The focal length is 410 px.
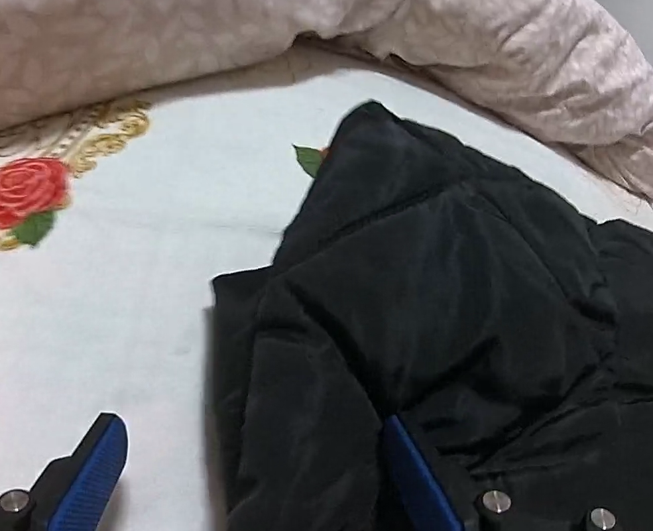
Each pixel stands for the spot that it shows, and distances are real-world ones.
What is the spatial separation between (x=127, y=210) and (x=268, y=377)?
0.507ft

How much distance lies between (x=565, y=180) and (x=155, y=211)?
0.483 meters

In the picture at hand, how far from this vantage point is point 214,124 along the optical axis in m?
0.282

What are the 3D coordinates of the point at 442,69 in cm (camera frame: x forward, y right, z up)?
(47.0, 15.8, 25.3)

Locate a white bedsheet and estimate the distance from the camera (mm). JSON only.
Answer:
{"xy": [46, 357], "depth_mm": 144}

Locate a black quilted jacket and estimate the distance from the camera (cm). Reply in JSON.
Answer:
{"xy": [490, 331], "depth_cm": 11.5}

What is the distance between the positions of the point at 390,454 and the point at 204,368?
0.099 metres

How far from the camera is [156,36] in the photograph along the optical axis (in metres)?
0.240

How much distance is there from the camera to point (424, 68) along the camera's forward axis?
482 mm

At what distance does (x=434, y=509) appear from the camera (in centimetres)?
7.3

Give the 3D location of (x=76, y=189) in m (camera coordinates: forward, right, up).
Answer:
(0.207, -0.146, 0.049)

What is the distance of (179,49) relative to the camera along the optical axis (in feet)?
0.865

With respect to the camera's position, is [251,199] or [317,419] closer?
[317,419]

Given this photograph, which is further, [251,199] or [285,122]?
[285,122]

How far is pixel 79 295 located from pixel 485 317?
174 millimetres

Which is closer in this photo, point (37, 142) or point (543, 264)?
point (543, 264)

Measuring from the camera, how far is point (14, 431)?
0.119 meters

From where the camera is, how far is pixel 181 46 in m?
0.262

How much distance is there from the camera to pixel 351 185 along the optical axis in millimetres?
140
